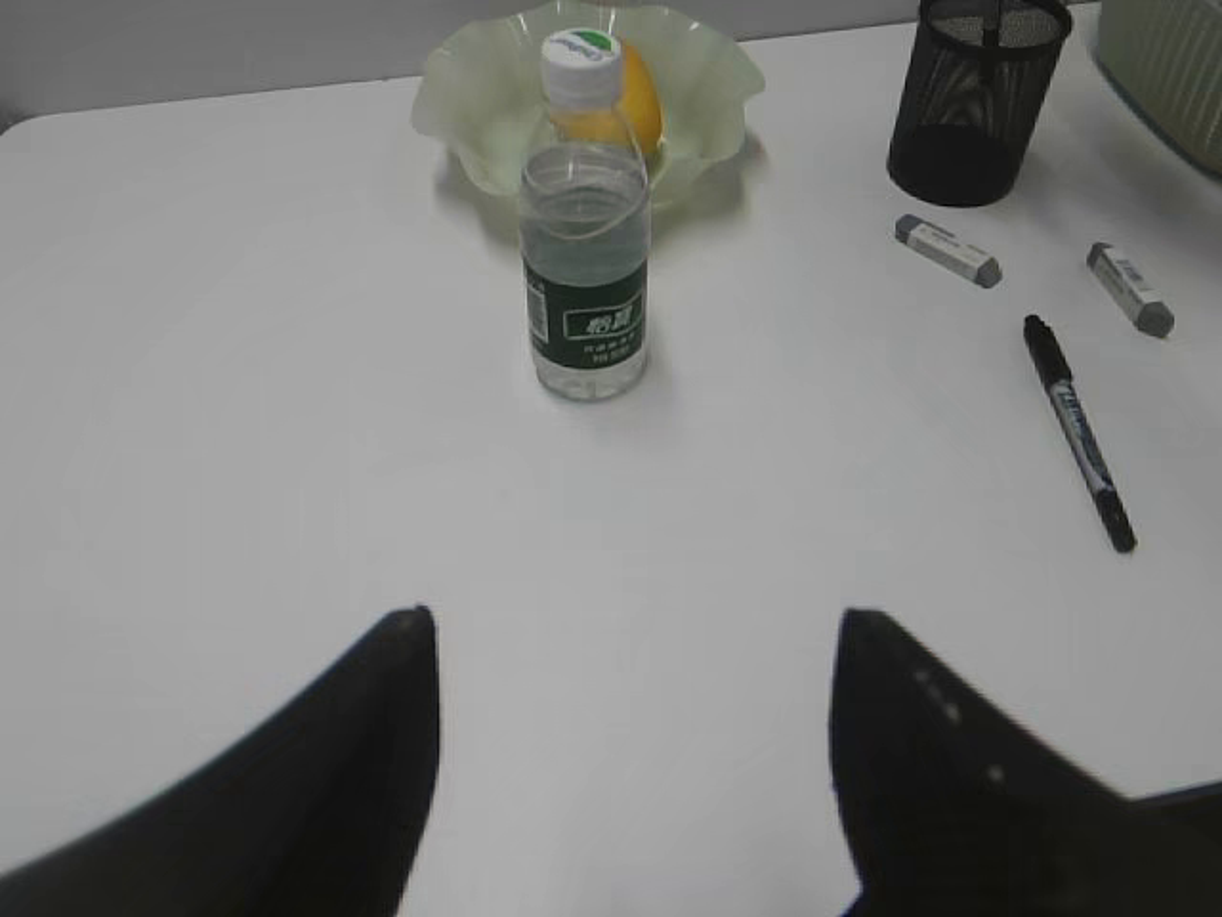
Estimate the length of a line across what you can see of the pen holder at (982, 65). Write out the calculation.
Real size ≈ 7.3 cm
Opposite edges: (906, 83), (1036, 110)
Size in the image = √((1036 - 906)² + (110 - 83)²) = 133 px
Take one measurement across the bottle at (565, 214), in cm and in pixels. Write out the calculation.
Real size ≈ 5.6 cm
Opposite edges: (520, 214), (650, 214)
Size in the image = 650 - 520 = 130 px
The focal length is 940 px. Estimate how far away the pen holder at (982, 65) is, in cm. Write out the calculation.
Distance from the camera = focal length · real size / size in the image = 940 · 7.3 / 133 = 51.6 cm
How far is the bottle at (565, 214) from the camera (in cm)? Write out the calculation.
Distance from the camera = focal length · real size / size in the image = 940 · 5.6 / 130 = 40.5 cm
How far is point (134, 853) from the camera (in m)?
0.069
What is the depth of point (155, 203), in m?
0.583
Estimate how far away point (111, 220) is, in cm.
57.2
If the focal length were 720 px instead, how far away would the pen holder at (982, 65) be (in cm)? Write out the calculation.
Distance from the camera = focal length · real size / size in the image = 720 · 7.3 / 133 = 39.5 cm
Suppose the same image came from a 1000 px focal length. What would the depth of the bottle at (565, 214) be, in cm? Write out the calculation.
Distance from the camera = focal length · real size / size in the image = 1000 · 5.6 / 130 = 43.1 cm
